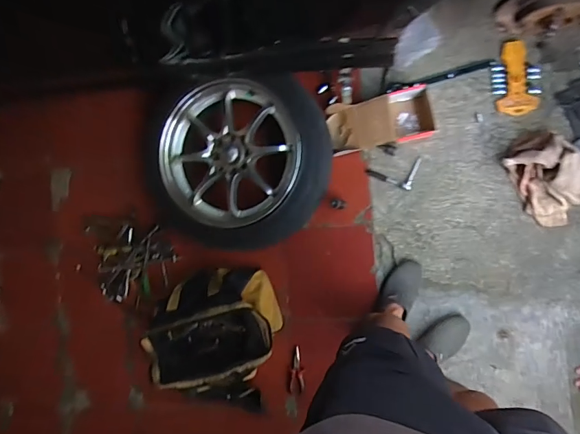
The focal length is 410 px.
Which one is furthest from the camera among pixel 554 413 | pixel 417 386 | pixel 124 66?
pixel 124 66

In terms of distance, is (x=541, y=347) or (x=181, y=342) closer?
(x=541, y=347)

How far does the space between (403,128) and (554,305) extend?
70.0 cm

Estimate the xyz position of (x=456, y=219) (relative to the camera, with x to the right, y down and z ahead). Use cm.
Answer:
(53.2, 0.8, 132.3)

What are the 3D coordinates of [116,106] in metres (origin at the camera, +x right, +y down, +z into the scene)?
(-0.753, -0.481, 1.799)

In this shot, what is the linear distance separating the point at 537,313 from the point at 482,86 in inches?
28.31

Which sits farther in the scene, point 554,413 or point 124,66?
point 124,66

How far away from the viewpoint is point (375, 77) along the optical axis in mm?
1367

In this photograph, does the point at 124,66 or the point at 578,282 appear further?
the point at 124,66

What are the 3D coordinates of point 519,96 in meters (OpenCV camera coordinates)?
(0.721, -0.378, 1.301)

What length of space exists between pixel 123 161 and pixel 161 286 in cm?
64.9

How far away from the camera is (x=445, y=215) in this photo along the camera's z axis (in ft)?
4.355

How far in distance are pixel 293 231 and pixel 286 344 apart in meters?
0.394

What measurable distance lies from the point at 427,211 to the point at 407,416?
0.896 meters

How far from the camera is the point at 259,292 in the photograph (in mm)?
1391

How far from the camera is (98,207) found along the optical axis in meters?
1.945

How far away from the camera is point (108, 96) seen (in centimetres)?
177.1

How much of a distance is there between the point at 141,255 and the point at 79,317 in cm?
58.6

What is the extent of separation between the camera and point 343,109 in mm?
1307

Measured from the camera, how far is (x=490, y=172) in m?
1.312

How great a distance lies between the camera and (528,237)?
1.280 meters

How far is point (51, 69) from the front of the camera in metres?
1.647

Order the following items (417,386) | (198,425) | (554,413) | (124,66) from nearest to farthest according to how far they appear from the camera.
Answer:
(417,386)
(554,413)
(198,425)
(124,66)
